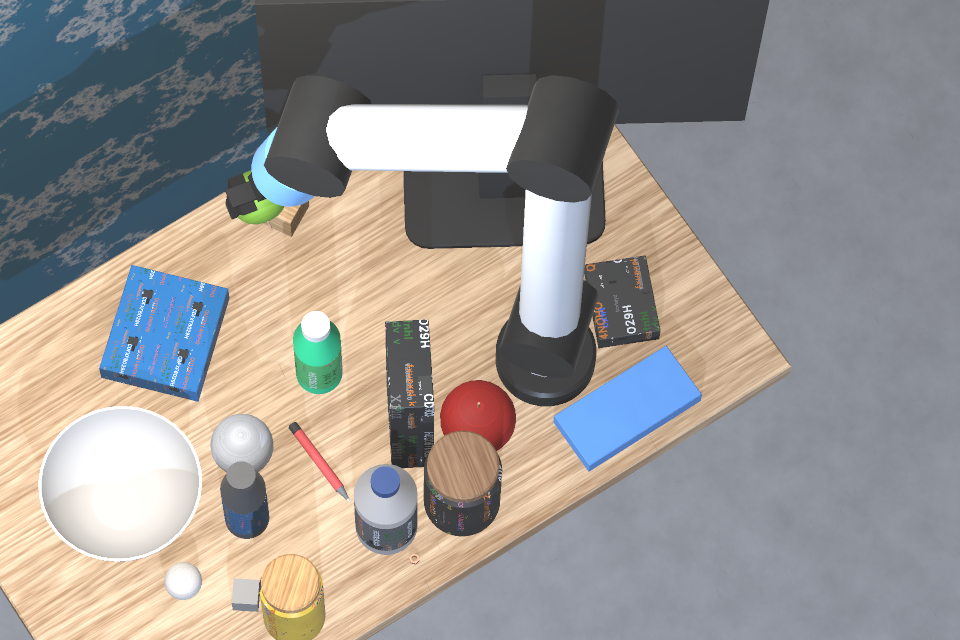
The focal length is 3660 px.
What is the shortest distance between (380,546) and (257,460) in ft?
0.52

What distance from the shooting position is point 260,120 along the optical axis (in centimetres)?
466.5

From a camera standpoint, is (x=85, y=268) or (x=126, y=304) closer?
(x=126, y=304)

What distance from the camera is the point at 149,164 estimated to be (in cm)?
457.3

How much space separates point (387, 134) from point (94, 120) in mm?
985

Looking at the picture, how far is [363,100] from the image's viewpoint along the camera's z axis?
351.6cm

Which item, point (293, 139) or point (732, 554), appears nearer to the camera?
point (293, 139)

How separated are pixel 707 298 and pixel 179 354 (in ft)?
1.89

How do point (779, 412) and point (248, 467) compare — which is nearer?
point (248, 467)

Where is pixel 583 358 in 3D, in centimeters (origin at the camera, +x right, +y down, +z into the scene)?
(11.1, 4.1, 391.9)

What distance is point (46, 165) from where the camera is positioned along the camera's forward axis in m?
4.39

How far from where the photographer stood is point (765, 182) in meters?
5.01

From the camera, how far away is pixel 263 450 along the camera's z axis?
385.8 cm

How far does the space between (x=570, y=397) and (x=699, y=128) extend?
1178 millimetres

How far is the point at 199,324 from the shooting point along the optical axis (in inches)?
154.71

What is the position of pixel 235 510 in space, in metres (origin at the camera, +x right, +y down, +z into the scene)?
(-0.253, 0.197, 3.790)

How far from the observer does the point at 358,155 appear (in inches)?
136.88
